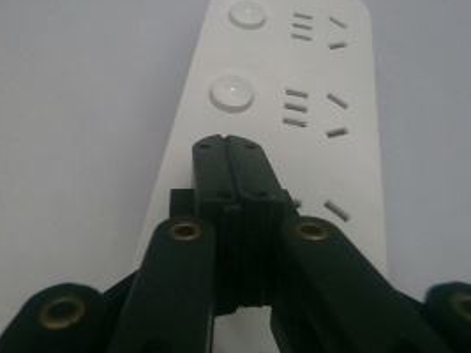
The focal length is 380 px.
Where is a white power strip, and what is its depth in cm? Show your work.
Location: (281, 89)
Endpoints: (177, 118), (377, 124)
Apparent size = √((377 - 177)² + (124 - 118)²) = 200 px
True size ≈ 6.7 cm
Distance from the camera = focal length · true size / apparent size = 380 · 6.7 / 200 = 12.7 cm
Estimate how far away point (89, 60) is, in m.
0.180
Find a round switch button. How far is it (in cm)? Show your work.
Location: (231, 90)
Endpoints: (210, 93), (253, 93)
Apparent size = 253 - 210 = 43 px
True size ≈ 1.4 cm
Distance from the camera = focal length · true size / apparent size = 380 · 1.4 / 43 = 12.4 cm
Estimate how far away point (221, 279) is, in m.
0.073
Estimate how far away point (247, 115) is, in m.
0.128
